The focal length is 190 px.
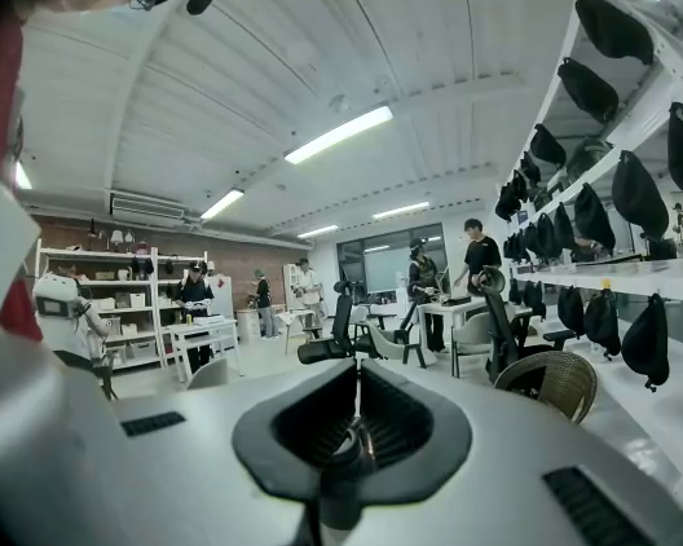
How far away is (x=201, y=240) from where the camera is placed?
3.90 metres

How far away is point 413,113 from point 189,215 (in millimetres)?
4195

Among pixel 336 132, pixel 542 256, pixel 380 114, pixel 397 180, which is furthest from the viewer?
pixel 397 180

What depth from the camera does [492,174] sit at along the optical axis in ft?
8.47

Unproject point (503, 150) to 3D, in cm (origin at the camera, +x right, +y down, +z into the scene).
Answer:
(249.4, -191.0, 210.4)

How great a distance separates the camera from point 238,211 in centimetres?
389.1

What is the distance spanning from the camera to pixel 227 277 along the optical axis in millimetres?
3886

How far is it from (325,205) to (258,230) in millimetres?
2056

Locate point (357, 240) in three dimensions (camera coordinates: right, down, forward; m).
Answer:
(0.395, -0.820, 4.755)

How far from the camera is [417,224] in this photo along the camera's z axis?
4190 millimetres

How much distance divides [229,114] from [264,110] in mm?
375

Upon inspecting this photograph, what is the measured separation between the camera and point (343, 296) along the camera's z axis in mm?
2175

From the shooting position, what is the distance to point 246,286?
4.68 metres

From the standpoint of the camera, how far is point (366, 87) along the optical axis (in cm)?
137.4

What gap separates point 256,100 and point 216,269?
145.95 inches

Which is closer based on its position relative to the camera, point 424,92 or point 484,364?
point 424,92

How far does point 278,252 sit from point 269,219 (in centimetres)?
115.5

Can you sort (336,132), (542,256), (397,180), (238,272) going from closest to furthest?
(542,256) → (336,132) → (397,180) → (238,272)

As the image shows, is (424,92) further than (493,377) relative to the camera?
Yes

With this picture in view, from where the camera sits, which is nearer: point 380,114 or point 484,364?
point 380,114

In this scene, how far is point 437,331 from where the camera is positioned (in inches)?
98.24

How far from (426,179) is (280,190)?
2.70 m

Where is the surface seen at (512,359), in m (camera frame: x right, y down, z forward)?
(0.998, 0.528, 0.853)
